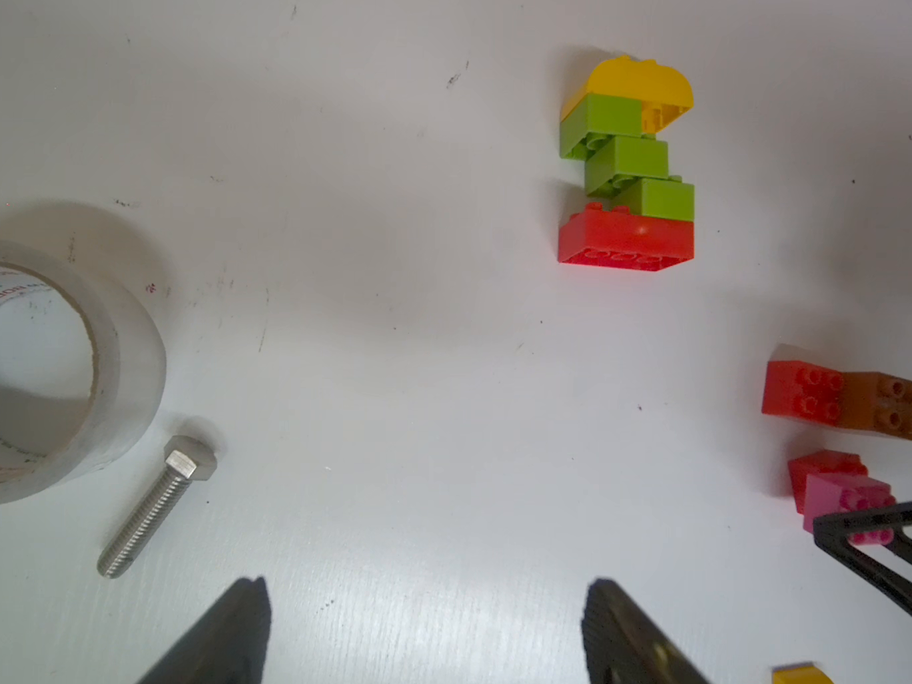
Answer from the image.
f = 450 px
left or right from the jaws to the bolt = left
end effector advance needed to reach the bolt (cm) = 9.7
